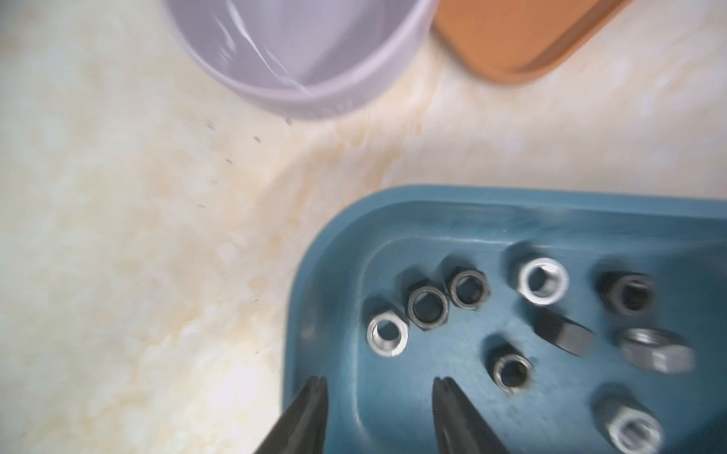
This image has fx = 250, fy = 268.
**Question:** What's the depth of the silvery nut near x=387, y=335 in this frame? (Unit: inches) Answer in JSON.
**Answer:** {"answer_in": 5.8}

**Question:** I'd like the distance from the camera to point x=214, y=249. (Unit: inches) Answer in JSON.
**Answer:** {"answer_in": 6.5}

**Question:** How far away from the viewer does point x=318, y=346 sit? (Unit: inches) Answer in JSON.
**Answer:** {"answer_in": 4.7}

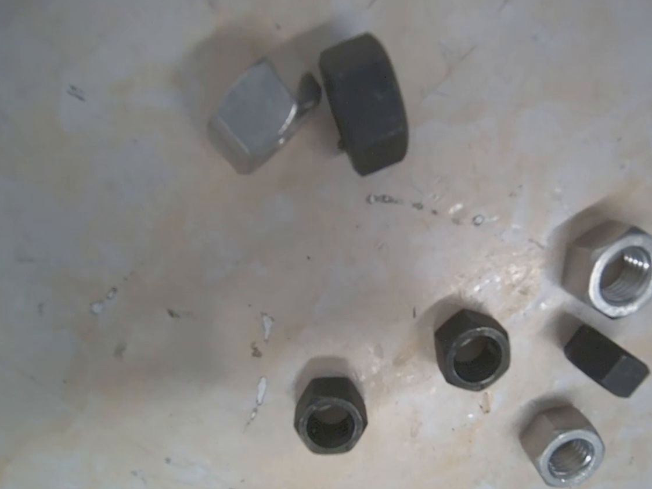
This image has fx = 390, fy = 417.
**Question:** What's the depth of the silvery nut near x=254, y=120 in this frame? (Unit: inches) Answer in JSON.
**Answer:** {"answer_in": 3.3}

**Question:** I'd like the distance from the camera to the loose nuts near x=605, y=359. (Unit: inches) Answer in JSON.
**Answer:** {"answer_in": 4.1}

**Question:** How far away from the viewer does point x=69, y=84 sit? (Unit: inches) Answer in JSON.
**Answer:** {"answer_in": 4.0}

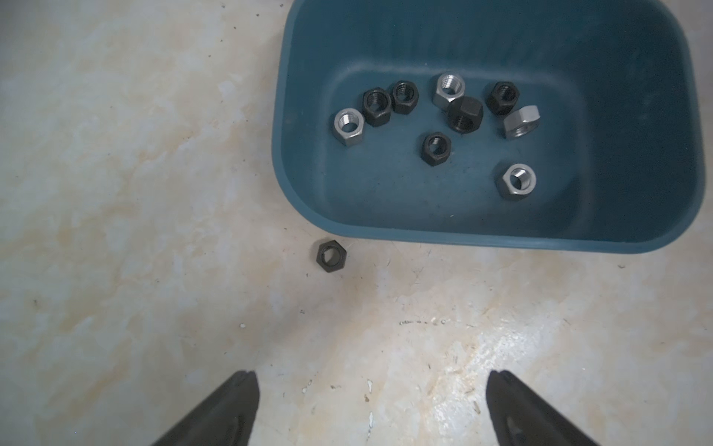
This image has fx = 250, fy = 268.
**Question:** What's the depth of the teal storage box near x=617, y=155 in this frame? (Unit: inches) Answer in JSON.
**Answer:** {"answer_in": 7.1}

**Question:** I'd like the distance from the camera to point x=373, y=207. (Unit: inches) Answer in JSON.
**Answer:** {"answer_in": 7.7}

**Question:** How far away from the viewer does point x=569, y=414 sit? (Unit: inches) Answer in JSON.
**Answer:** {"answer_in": 7.0}

